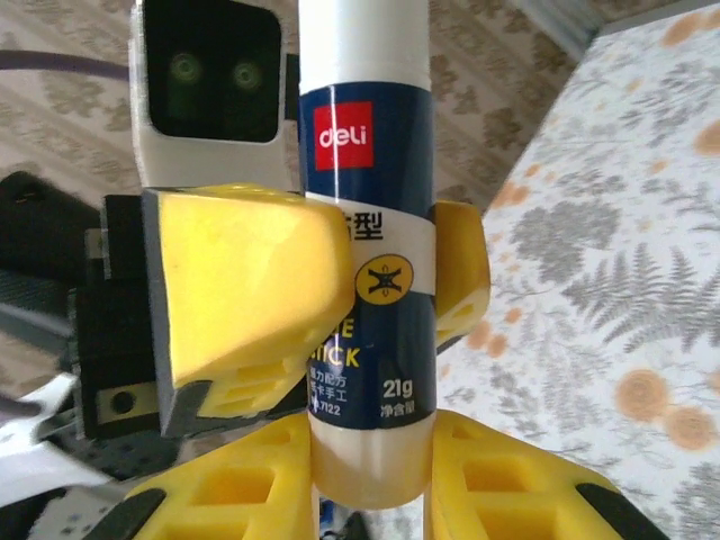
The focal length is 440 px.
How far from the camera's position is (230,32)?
13.0 centimetres

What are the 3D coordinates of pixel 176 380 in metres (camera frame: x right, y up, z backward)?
(-0.032, -0.019, -0.074)

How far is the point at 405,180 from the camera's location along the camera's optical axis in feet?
0.233

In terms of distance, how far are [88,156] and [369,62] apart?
2.112 feet

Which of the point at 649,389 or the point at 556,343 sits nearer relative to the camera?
the point at 649,389

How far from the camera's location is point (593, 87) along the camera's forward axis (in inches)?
22.37

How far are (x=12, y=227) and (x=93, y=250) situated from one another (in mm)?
70

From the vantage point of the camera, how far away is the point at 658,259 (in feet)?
1.232

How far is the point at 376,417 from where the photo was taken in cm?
7.3

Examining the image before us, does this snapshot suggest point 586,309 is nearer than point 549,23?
Yes

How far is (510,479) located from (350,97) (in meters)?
0.067

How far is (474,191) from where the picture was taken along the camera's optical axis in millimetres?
723

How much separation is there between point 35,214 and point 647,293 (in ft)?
1.389

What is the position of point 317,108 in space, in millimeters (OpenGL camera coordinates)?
(-7, 26, -72)

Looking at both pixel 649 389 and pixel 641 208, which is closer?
pixel 649 389

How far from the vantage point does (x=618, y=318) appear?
15.11 inches

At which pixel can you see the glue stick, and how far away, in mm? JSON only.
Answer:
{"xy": [366, 168], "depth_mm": 69}

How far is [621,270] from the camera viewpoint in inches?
15.87
